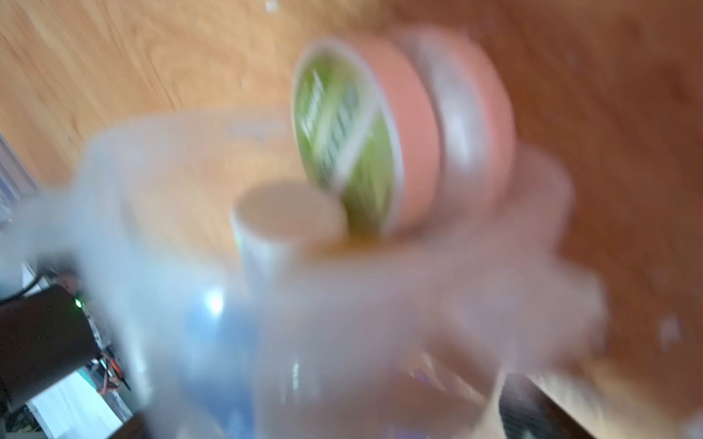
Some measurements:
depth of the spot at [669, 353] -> 8.3 cm
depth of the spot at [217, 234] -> 15.8 cm
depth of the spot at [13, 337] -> 20.4 cm
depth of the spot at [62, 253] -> 24.9 cm
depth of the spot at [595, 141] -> 7.6 cm
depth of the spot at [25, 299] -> 22.5 cm
